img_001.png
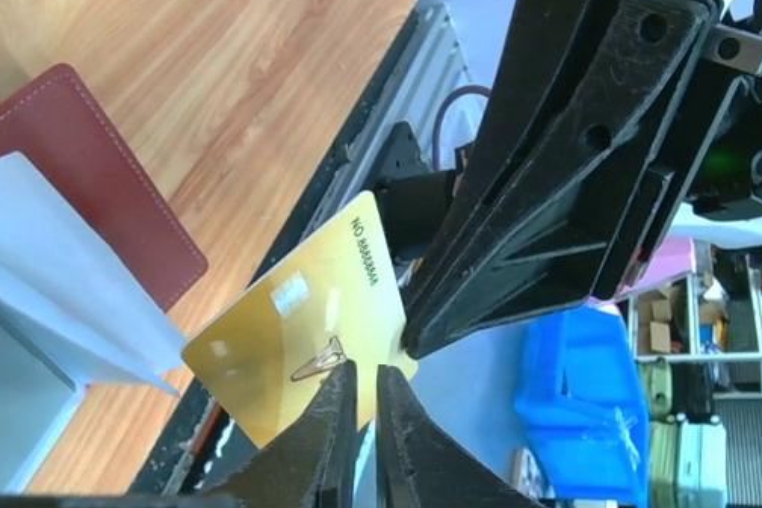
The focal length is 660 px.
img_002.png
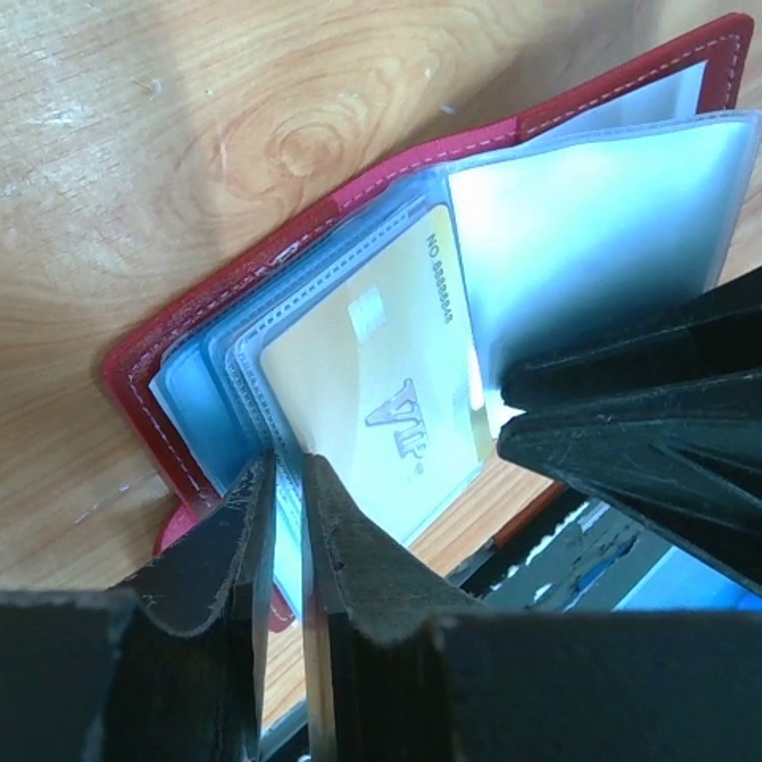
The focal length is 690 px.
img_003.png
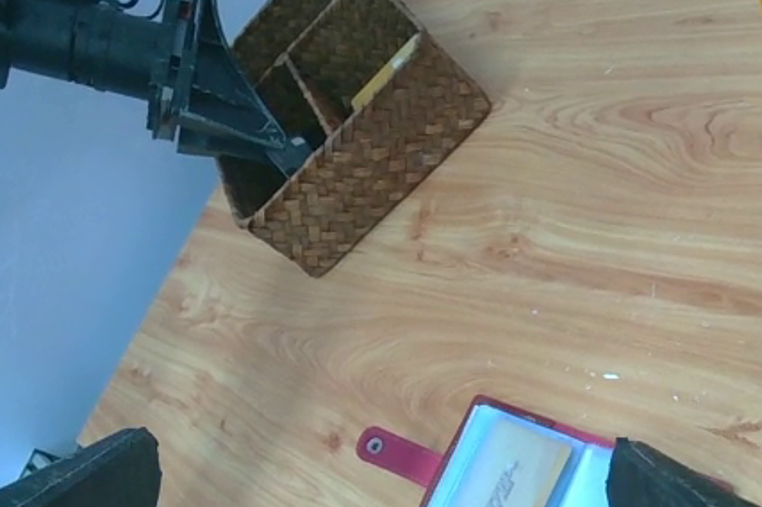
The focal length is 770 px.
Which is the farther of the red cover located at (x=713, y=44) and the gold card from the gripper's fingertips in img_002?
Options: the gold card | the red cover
the red cover
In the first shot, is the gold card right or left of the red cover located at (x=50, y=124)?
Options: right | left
right
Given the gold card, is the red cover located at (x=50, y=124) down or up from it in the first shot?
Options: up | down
up
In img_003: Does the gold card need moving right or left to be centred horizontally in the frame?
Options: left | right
left
